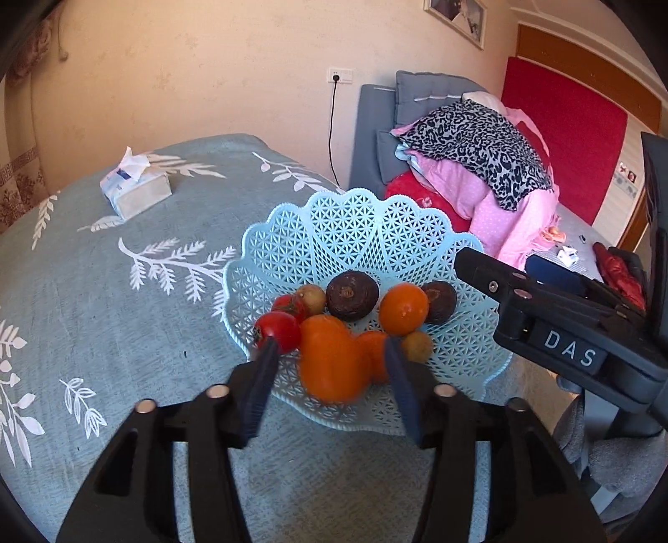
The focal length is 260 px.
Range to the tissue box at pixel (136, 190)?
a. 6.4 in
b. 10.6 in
b. 10.6 in
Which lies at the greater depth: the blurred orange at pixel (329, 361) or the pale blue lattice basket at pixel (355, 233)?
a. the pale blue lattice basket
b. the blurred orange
a. the pale blue lattice basket
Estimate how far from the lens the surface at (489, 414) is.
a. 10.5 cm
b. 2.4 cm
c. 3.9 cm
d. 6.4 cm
d. 6.4 cm
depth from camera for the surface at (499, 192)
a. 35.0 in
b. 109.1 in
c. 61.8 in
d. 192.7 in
a. 35.0 in
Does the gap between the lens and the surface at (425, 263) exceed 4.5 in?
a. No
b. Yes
b. Yes
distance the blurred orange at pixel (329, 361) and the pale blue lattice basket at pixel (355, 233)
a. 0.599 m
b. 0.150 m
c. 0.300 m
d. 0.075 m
b. 0.150 m
